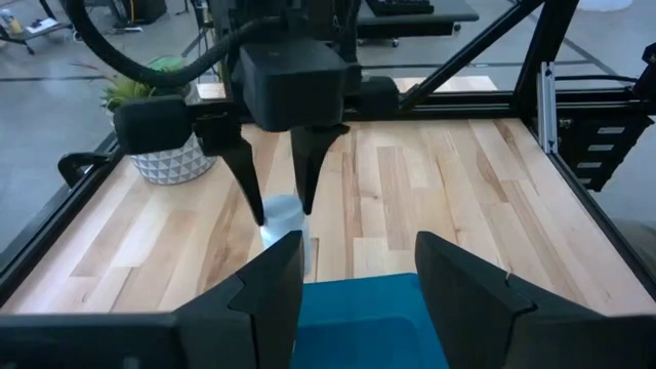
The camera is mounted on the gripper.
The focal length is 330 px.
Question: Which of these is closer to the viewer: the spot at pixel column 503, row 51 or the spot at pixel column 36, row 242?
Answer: The spot at pixel column 36, row 242 is closer to the camera.

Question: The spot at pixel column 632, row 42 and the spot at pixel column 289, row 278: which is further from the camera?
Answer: The more distant is the spot at pixel column 632, row 42.

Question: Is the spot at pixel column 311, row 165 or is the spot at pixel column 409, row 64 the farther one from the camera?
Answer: I think the spot at pixel column 409, row 64.

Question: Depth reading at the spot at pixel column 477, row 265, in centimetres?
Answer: Depth: 7.9 centimetres.

